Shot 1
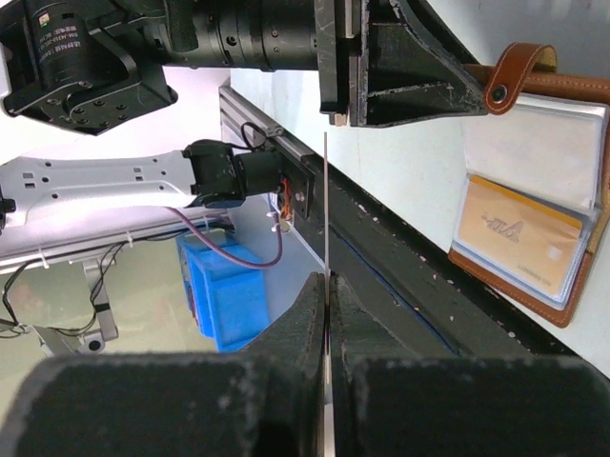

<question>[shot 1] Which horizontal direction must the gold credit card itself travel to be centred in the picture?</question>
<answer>left</answer>
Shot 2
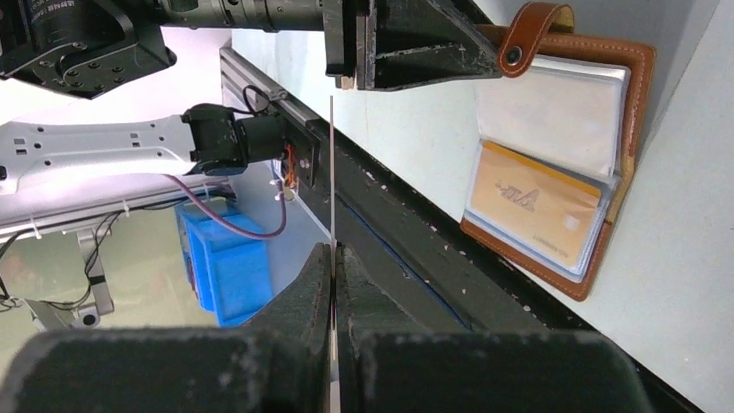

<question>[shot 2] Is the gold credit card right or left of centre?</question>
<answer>right</answer>
